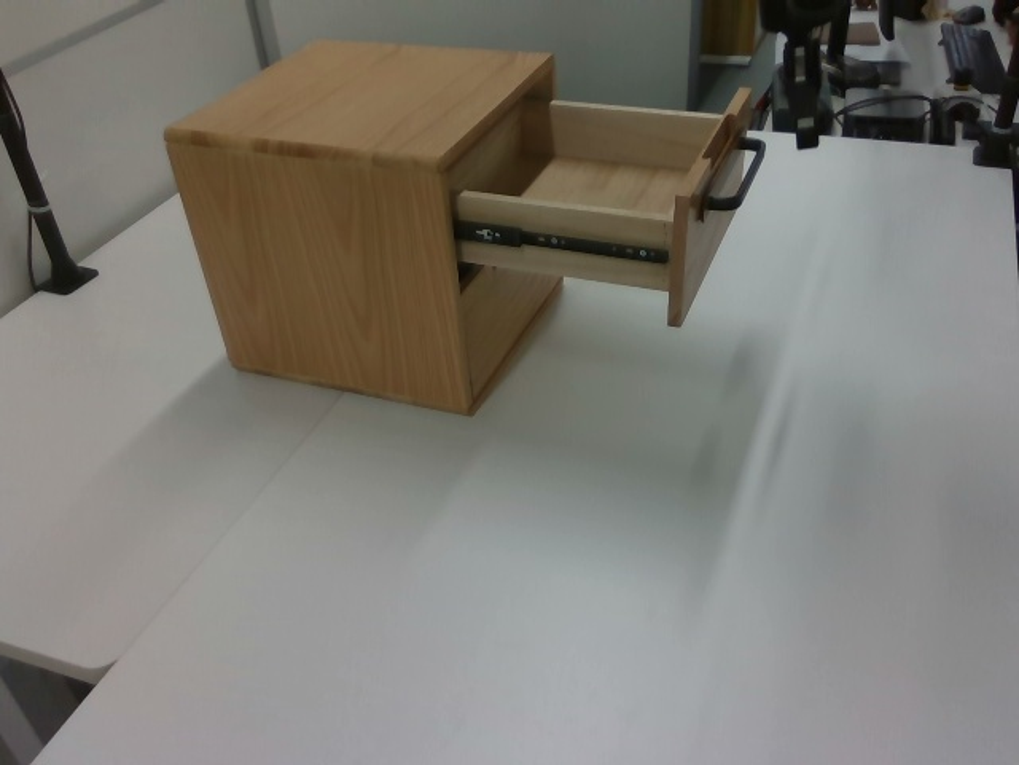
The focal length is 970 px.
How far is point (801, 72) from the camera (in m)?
0.938
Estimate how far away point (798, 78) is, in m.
0.937
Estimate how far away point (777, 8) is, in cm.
93.2
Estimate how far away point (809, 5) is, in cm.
92.1
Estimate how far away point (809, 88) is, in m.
0.943
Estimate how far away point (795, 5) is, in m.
0.922
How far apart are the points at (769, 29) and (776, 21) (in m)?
0.012
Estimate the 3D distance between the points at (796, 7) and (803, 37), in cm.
2.9
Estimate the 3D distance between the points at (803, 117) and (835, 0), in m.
0.116
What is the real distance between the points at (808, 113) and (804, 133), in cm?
2.1
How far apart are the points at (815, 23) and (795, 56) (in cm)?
3.5
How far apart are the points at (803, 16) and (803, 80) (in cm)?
5.9
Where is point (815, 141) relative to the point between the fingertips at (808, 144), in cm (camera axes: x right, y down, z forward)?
0.5, -0.1, -1.1
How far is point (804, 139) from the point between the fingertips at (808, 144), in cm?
1.7
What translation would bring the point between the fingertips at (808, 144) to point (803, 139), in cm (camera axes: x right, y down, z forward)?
-1.0, -0.1, -1.5
